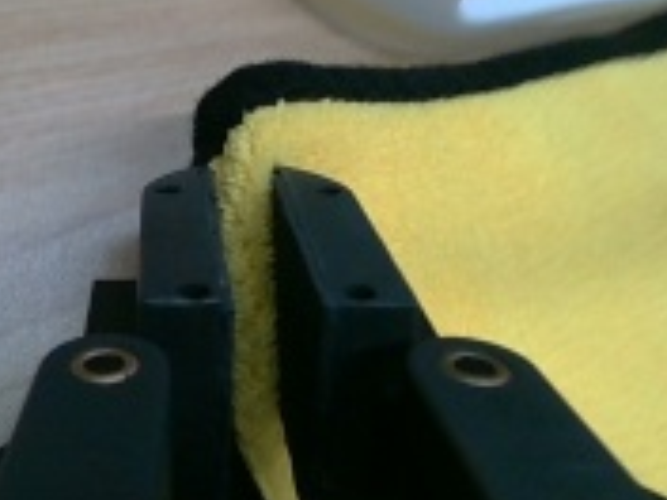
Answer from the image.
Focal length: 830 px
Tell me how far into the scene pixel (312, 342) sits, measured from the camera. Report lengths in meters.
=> Approx. 0.079 meters
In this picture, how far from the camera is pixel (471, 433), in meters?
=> Approx. 0.066 meters
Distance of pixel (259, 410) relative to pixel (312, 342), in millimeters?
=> Approx. 15 millimeters
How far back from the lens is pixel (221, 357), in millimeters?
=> Approx. 76 millimeters
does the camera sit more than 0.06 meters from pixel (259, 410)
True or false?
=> True
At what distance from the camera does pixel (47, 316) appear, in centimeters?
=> Approx. 11.2 centimeters
